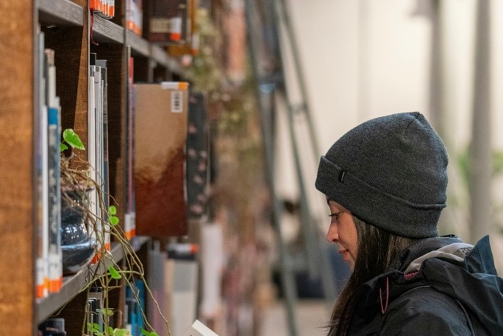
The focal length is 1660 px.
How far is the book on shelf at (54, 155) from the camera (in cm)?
260.4
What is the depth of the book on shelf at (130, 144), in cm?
337.9
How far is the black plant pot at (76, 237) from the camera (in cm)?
278.7
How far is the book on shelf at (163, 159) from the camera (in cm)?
347.8
